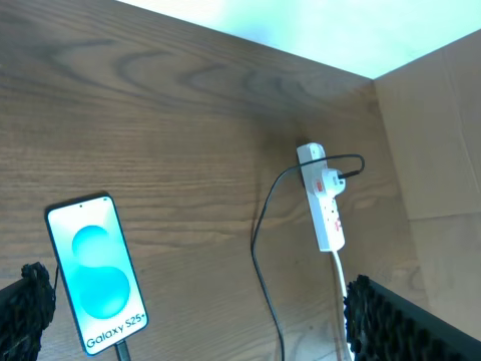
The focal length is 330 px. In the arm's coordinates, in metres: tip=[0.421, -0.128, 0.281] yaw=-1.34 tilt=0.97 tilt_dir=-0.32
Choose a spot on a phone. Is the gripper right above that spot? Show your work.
Phone: at (82, 220)
Spot straight below the gripper: (20, 288)
Gap right in the image ≈ 0.048 m
Gap up in the image ≈ 0.071 m
Image right, in the arm's axes = (cos(yaw), sin(yaw)) = (cos(-1.34), sin(-1.34)) = (0.229, -0.973)
Image up, in the arm's axes = (-sin(yaw), cos(yaw)) = (0.973, 0.229)
Move = gap right · image right + gap up · image up = 0.048 · (0.229, -0.973) + 0.071 · (0.973, 0.229) = (0.080, -0.030) m
Target = tip + move = (0.421, -0.128) + (0.080, -0.030) = (0.501, -0.158) m
Distance to move = √(0.080² + (-0.030)²) = 0.085 m
Lined up (within 0.02 m)? 0.085 ≥ 0.02, so no
